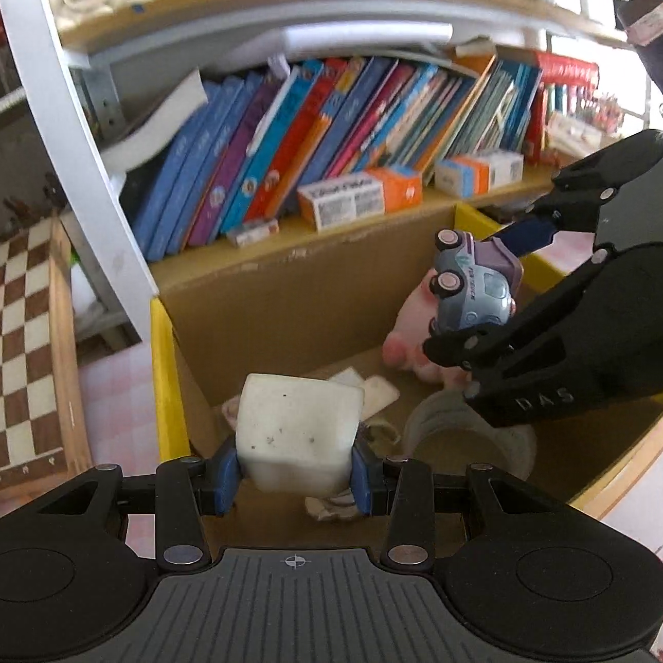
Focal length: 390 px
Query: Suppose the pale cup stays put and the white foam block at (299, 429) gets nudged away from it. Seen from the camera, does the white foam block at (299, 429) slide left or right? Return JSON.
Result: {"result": "left"}
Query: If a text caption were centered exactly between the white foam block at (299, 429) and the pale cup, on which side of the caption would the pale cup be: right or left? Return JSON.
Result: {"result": "right"}
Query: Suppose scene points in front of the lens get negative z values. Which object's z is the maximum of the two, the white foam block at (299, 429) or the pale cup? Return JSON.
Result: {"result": "the white foam block"}
